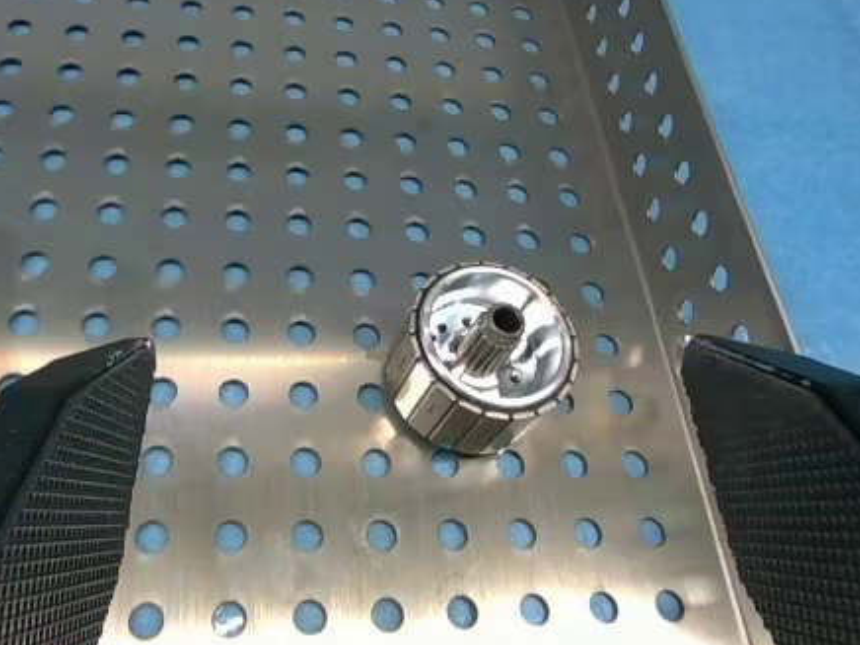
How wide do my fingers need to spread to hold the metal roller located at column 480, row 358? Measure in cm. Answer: 5.0 cm
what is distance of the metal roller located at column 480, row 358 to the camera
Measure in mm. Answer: 181 mm
